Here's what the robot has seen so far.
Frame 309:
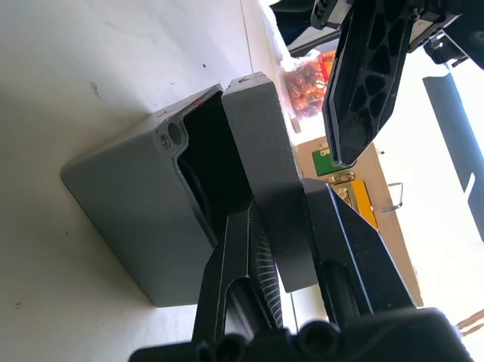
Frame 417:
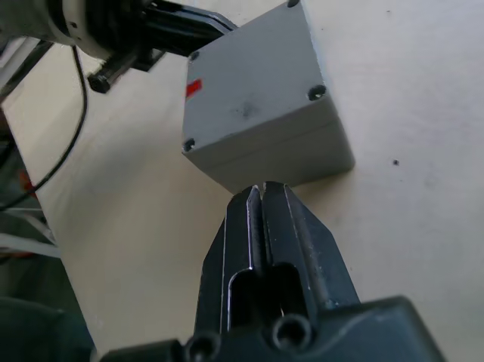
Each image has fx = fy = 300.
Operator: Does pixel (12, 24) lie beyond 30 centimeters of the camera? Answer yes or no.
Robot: no
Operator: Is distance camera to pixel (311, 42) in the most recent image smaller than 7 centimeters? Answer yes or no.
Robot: no
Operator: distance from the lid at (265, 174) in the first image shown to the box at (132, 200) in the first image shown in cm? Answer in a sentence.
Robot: The distance separating the lid at (265, 174) in the first image shown and the box at (132, 200) in the first image shown is roughly 4.3 centimeters.
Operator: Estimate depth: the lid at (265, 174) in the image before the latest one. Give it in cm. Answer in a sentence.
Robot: The lid at (265, 174) in the image before the latest one appears at a camera distance of 8.7 centimeters.
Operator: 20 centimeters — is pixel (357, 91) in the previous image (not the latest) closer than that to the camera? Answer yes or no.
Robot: yes
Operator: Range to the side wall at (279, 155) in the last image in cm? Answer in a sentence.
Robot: The distance between the camera and the side wall at (279, 155) in the last image comes out to 15.0 centimeters.
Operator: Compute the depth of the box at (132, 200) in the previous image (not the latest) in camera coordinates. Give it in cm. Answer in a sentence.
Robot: From where the picture was taken, the box at (132, 200) in the previous image (not the latest) is about 9.4 centimeters away.
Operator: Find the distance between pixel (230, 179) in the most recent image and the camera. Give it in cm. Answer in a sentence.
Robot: Pixel (230, 179) in the most recent image sits 16.5 centimeters from the camera.
